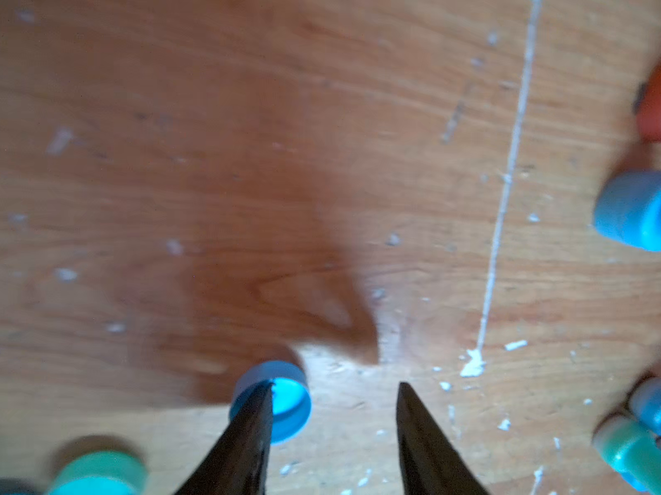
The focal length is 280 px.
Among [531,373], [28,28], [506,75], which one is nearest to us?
[28,28]

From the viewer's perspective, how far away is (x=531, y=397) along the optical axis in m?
0.134

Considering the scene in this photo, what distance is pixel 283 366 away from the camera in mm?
94

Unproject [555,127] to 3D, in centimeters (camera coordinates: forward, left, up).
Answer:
(9.2, -7.5, 3.8)

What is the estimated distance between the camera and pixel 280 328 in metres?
0.091

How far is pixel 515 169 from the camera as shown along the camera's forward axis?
93mm

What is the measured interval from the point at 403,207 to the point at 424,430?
0.058 m

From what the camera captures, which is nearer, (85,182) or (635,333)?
(85,182)

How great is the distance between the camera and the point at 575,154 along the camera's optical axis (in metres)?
0.097

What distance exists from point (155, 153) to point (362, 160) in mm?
54

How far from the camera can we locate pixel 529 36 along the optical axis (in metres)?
0.080

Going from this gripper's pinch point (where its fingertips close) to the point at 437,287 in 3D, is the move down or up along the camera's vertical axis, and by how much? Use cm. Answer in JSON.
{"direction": "up", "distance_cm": 3.4}

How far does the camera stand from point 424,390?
0.378 feet

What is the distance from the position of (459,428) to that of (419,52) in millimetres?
141

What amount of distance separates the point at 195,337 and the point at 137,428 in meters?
0.036

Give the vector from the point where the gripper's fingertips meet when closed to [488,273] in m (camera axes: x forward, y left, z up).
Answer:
(0.008, -0.059, 0.039)

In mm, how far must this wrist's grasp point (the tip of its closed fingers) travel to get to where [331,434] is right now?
25

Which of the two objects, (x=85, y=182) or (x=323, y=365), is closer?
(x=85, y=182)

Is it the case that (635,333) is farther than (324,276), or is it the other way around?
(635,333)

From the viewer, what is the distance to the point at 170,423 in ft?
0.303

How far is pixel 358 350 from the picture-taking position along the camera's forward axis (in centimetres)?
10.1

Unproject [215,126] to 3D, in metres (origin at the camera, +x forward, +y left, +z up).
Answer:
(0.069, 0.029, 0.029)

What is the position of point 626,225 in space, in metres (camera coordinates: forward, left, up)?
(0.099, -0.105, 0.007)

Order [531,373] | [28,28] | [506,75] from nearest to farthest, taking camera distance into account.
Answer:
[28,28] < [506,75] < [531,373]

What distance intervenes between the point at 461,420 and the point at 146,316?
5.21 inches

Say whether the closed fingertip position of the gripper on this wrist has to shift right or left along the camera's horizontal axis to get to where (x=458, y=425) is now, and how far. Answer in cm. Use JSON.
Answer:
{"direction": "right", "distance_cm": 5.8}

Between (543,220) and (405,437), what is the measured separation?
0.283 feet
